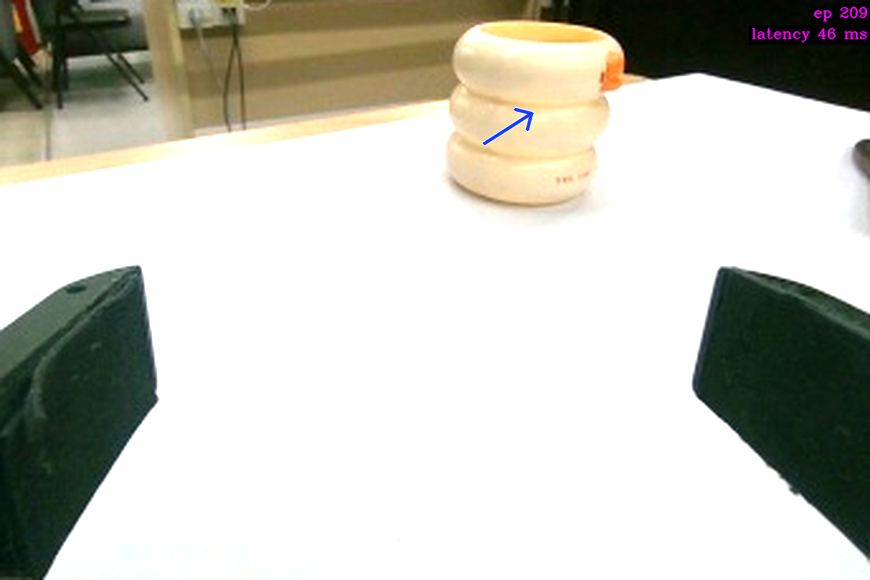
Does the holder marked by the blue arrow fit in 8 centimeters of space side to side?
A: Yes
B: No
B
